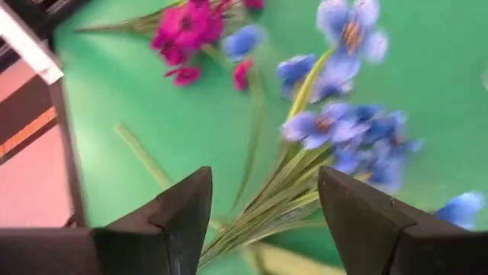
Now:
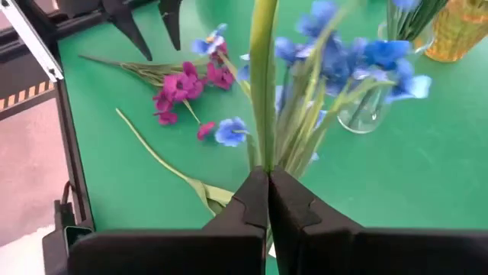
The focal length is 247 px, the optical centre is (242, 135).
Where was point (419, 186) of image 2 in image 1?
out of view
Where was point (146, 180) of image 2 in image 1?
hidden
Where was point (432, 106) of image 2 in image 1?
out of view
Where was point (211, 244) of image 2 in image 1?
on the gripper
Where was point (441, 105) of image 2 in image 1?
out of view
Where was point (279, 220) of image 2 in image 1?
on the gripper
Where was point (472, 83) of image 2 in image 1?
out of view
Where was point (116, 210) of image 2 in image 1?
hidden
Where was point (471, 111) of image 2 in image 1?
out of view
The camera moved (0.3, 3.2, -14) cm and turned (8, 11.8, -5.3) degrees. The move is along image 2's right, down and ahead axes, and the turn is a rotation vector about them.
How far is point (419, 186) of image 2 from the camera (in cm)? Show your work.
Same point in image 1: out of view, so can't triangulate
Depth by eye ≈ 28.8 cm
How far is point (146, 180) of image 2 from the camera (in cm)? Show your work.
Same point in image 1: hidden, so can't triangulate
Depth by eye ≈ 33.5 cm
